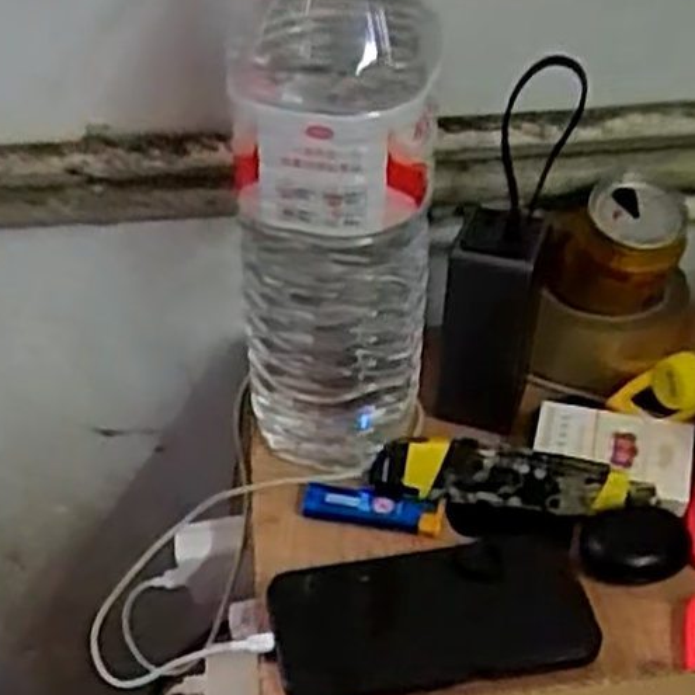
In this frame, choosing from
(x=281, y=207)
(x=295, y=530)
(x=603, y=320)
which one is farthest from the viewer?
(x=603, y=320)

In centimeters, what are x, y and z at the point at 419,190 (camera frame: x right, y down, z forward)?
(3.5, -7.7, 54.9)

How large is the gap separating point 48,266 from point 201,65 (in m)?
0.19

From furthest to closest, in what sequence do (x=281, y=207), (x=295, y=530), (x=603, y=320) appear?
(x=603, y=320) → (x=295, y=530) → (x=281, y=207)

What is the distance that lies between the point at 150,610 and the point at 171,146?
0.30 m

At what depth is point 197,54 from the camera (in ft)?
1.93

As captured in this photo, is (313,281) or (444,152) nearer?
(313,281)

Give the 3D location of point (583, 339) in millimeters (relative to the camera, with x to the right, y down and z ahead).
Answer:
(149, -4, 699)

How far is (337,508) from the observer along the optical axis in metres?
0.63

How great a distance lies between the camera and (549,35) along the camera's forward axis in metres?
0.65

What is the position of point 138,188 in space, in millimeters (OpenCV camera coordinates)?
(-127, -95, 657)

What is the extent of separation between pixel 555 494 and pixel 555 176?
0.705 feet

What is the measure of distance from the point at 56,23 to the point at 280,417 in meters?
0.26

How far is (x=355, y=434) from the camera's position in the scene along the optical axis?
25.27 inches

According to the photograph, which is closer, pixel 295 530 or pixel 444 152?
pixel 295 530

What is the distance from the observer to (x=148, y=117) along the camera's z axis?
64.7 cm

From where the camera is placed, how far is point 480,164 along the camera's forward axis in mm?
694

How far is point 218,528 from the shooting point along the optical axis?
677 mm

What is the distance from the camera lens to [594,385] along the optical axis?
71.7cm

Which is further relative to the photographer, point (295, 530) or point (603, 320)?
point (603, 320)

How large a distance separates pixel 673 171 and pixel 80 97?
1.230ft

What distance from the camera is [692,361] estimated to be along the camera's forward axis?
0.62 meters

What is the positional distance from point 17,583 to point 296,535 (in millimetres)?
439
